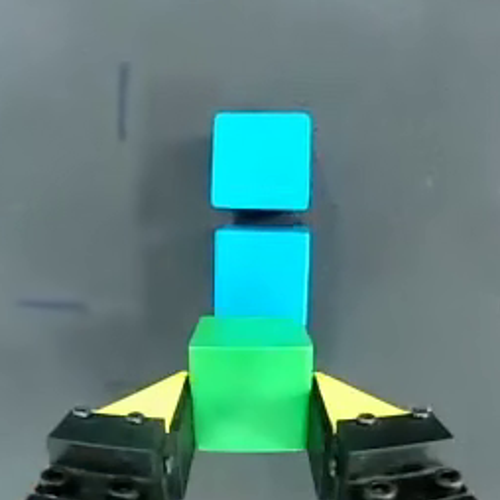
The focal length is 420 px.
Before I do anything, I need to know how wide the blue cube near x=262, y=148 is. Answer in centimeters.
3.0 cm
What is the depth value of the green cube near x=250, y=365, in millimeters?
95 mm
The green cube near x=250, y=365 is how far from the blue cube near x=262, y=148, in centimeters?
6.4 cm
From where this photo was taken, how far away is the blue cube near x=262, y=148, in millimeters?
125 mm
